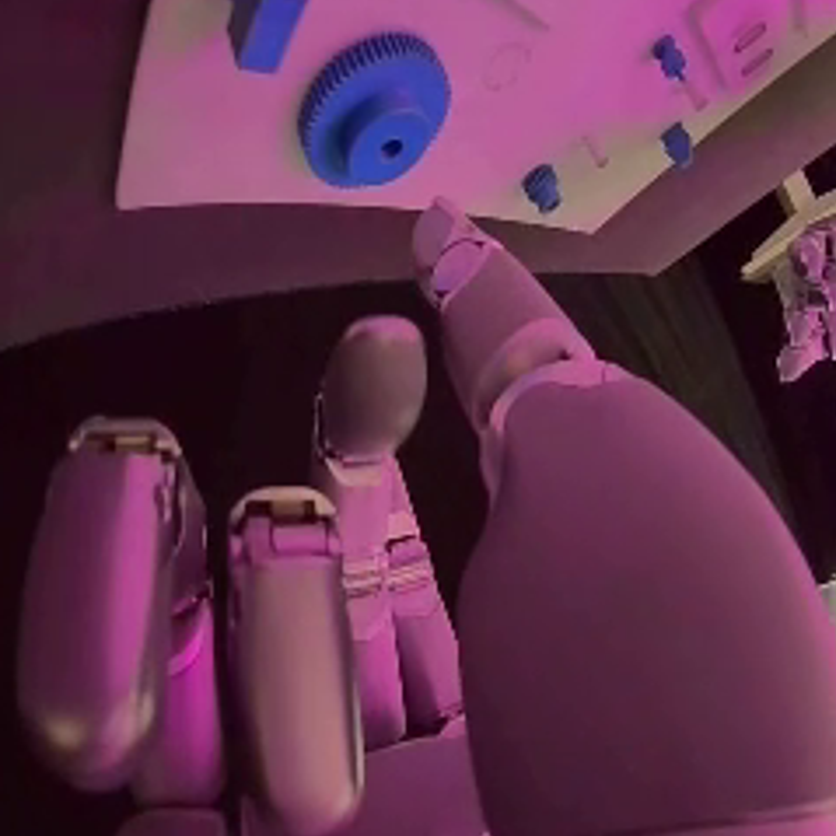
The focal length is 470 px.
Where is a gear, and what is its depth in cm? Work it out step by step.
Pixel: (372, 110)
Edges: (312, 172), (433, 51)
Span in the image = √((433 - 312)² + (172 - 51)²) = 171 px
Real span ≈ 5.7 cm
Depth = focal length × real span / span in the image = 470 × 5.7 / 171 = 15.7 cm
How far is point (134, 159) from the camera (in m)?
0.122
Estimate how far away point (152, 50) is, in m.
0.096
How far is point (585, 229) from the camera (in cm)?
40.7
